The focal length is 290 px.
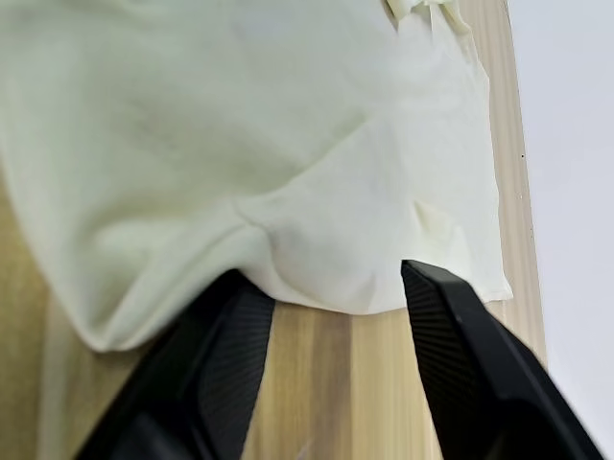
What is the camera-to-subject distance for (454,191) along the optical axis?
0.240 meters

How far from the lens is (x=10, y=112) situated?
0.260ft

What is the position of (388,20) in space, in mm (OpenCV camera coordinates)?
(54, -162, 209)

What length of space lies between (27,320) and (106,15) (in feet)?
0.314

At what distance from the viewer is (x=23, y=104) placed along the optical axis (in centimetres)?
8.1

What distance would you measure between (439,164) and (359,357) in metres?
0.162

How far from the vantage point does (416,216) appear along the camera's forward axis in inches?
7.38

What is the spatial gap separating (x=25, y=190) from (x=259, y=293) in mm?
70

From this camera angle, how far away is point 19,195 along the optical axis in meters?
0.077

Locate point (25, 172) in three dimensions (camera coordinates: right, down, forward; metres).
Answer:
(-0.079, -0.020, 0.079)

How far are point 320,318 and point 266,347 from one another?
0.050m

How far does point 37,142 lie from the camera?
82 mm

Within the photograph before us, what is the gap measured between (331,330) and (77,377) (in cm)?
9.2

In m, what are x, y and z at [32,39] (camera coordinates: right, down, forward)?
(-0.082, -0.061, 0.082)

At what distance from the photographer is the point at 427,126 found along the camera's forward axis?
0.721ft

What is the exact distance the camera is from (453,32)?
0.314 metres

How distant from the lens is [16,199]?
0.252 feet
